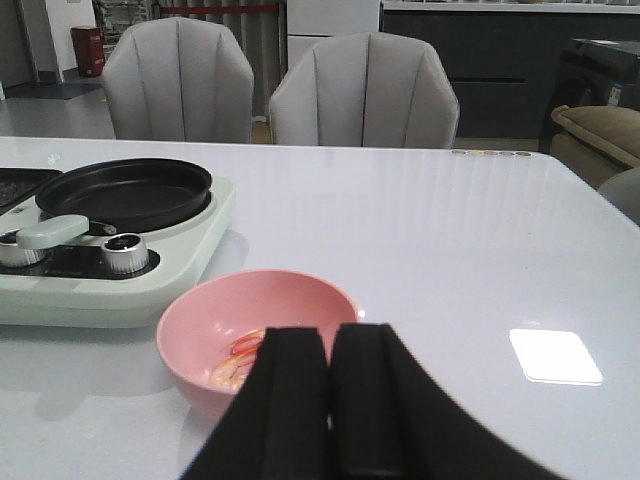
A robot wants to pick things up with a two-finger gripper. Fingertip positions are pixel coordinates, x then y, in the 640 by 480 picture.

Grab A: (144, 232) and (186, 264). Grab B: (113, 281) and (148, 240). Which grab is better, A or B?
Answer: B

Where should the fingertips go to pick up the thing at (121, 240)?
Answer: [[88, 265], [161, 253]]

